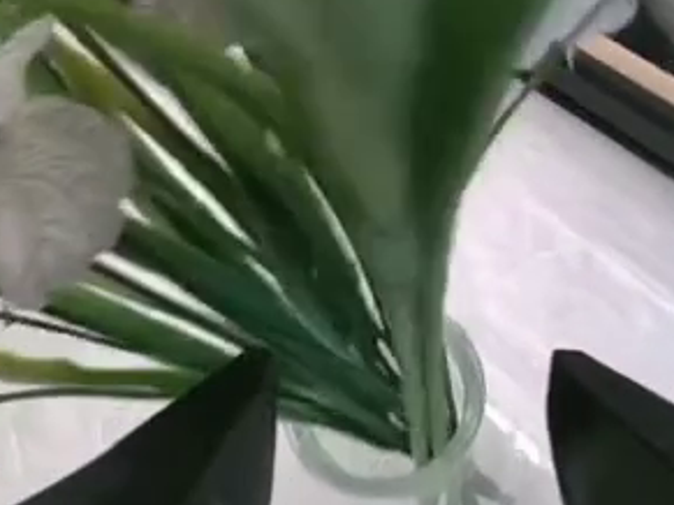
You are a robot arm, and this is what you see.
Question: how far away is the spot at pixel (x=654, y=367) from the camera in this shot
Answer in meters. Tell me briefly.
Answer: From where the picture was taken, the spot at pixel (x=654, y=367) is about 0.276 m away.

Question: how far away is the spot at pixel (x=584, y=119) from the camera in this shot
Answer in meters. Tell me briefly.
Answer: From where the picture was taken, the spot at pixel (x=584, y=119) is about 0.336 m away.

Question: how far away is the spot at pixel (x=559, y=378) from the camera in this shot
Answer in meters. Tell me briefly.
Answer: From where the picture was taken, the spot at pixel (x=559, y=378) is about 0.100 m away.

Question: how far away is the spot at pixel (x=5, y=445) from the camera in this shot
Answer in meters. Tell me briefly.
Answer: From where the picture was taken, the spot at pixel (x=5, y=445) is about 0.334 m away.

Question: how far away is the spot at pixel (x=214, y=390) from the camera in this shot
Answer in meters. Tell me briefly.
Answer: From where the picture was taken, the spot at pixel (x=214, y=390) is about 0.089 m away.

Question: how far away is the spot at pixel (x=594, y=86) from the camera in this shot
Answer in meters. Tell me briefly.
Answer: From where the picture was taken, the spot at pixel (x=594, y=86) is about 0.337 m away.

